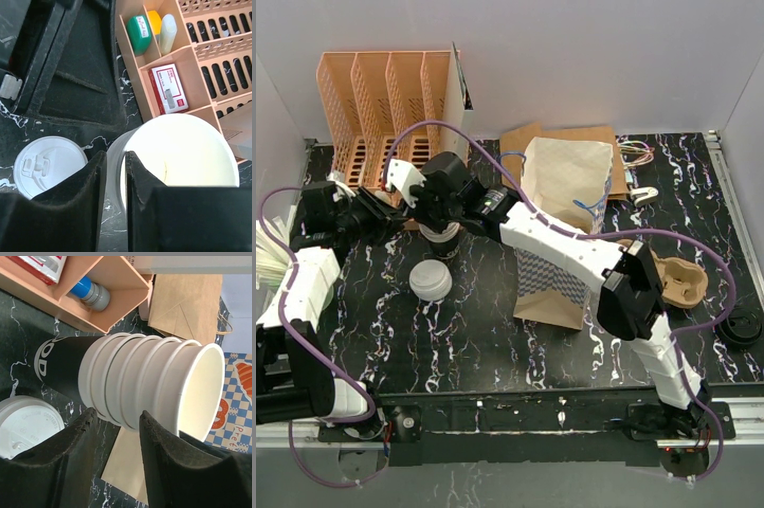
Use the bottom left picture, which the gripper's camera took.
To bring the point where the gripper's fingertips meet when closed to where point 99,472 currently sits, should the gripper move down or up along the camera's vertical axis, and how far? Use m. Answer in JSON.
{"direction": "down", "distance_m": 0.144}

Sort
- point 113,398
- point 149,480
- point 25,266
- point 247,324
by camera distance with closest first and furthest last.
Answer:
1. point 149,480
2. point 113,398
3. point 25,266
4. point 247,324

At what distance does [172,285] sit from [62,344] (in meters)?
0.275

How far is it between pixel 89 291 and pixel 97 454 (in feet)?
0.863

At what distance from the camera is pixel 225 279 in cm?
67.3

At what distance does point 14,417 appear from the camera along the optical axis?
0.728 ft

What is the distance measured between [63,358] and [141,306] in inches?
9.18

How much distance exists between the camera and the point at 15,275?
0.673ft

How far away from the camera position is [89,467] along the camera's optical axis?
11.1cm

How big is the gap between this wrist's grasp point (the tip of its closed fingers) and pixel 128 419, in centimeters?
2.4

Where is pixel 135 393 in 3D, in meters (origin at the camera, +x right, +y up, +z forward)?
(0.007, -0.008, 0.159)

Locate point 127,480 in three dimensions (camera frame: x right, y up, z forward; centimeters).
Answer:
(0.3, -17.1, 39.1)

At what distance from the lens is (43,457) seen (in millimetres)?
67

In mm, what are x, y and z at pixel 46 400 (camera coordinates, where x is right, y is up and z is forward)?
(-102, -23, 289)

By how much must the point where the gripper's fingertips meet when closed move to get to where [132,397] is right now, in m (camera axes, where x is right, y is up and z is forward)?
(0.010, 0.009, 0.013)

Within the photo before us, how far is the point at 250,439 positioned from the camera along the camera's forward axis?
308mm

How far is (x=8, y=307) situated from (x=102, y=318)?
116 millimetres

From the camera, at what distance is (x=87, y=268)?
0.706 feet

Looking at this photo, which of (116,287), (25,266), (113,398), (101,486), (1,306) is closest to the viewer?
(113,398)

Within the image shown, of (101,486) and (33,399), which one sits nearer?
(33,399)

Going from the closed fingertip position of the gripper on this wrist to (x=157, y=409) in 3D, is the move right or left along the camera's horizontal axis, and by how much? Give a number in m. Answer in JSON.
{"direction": "right", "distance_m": 0.027}

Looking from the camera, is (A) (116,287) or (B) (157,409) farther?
(A) (116,287)

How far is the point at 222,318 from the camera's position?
2.670 ft

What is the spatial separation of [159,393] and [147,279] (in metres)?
0.178

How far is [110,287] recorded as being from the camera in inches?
11.59

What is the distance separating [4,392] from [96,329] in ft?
0.422
